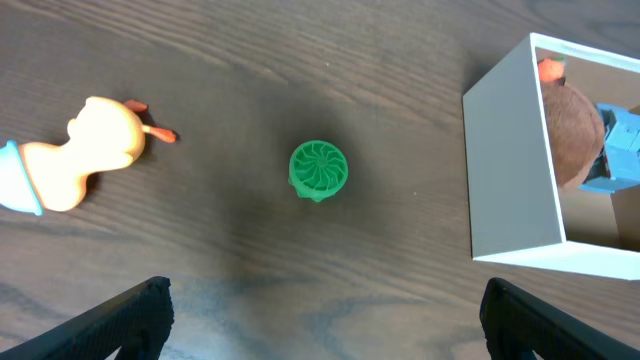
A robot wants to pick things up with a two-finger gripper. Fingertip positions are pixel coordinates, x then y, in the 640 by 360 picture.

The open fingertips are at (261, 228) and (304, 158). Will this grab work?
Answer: No

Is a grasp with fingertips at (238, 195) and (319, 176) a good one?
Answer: No

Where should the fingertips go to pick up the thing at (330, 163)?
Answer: [[280, 156], [349, 194]]

